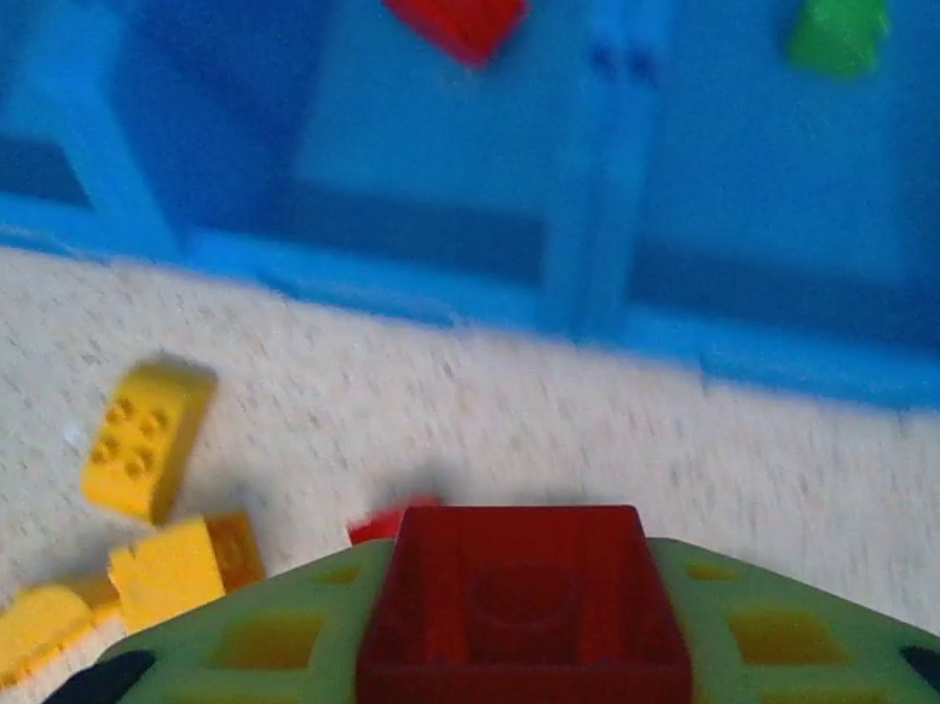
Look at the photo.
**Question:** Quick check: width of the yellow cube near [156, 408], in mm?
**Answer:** 34 millimeters

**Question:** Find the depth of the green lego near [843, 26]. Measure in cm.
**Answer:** 25.6 centimeters

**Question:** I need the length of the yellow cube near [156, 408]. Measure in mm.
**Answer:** 62 millimeters

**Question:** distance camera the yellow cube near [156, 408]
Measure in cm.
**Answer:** 26.8 centimeters

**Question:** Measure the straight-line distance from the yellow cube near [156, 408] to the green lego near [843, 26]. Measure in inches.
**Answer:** 12.0 inches

